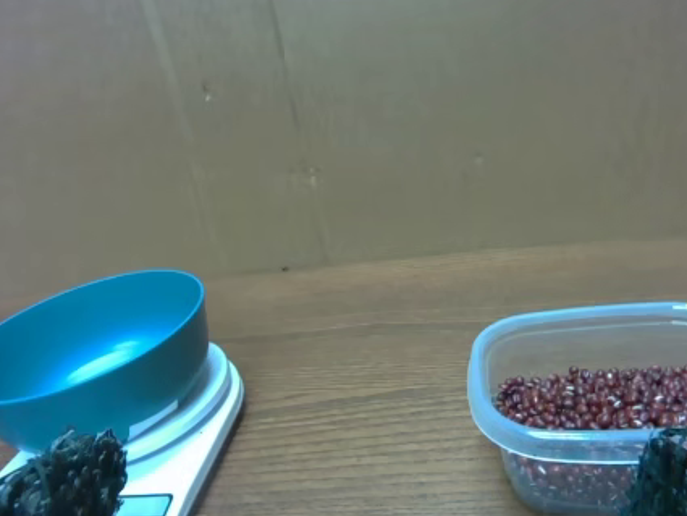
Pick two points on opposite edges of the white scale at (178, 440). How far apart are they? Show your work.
Actual span ≈ 5.7 cm
Opposite edges: (130, 439), (207, 477)
Span in the image = √((207 − 130)² + (477 − 439)²) = 86 px
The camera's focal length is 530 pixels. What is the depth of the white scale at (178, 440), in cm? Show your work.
Distance from the camera = focal length × actual span / span in the image = 530 × 5.7 / 86 = 35.1 cm
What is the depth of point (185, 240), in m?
0.667
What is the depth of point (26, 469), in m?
0.074
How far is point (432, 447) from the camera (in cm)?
35.3
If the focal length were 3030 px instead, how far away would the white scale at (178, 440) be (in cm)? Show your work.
Distance from the camera = focal length × actual span / span in the image = 3030 × 5.7 / 86 = 200.8 cm
